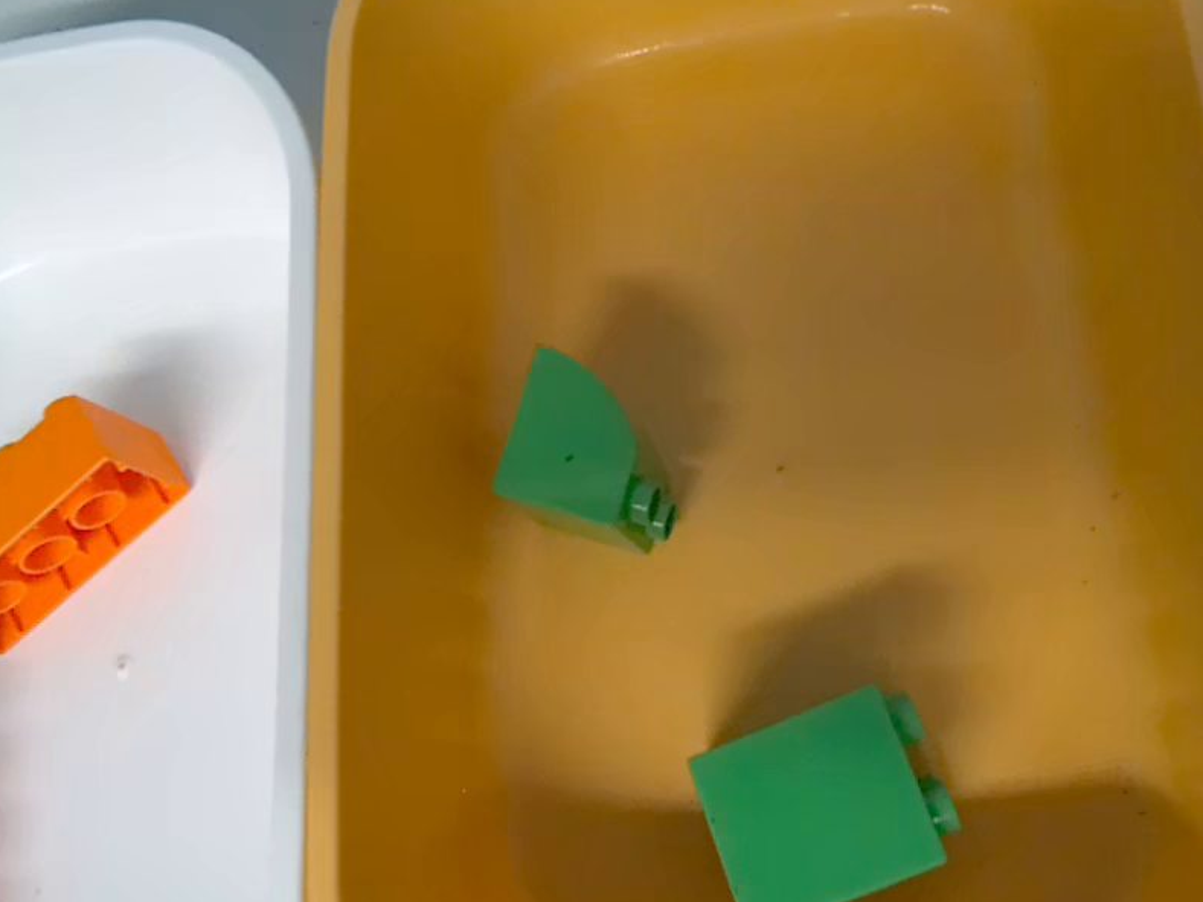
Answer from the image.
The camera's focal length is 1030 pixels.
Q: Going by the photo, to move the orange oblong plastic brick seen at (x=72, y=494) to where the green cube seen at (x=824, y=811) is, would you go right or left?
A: right
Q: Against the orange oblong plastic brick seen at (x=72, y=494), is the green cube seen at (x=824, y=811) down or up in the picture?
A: down
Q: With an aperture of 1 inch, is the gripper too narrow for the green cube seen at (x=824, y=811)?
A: yes
